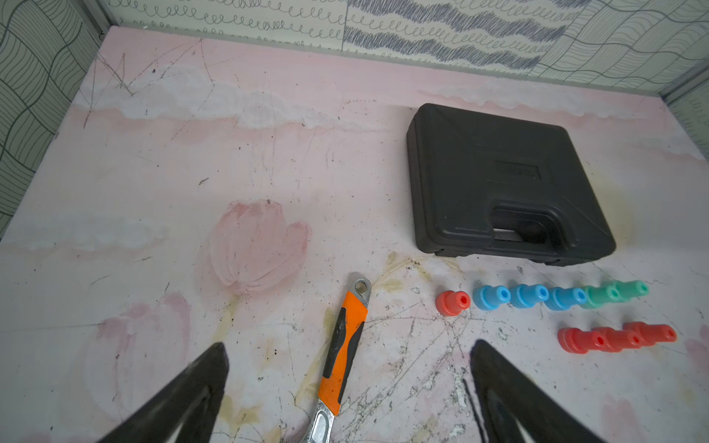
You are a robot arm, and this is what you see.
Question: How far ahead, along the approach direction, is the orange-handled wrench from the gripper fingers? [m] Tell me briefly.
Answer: Roughly 0.128 m.

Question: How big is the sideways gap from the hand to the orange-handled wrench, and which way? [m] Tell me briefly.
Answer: 0.004 m right, more or less.

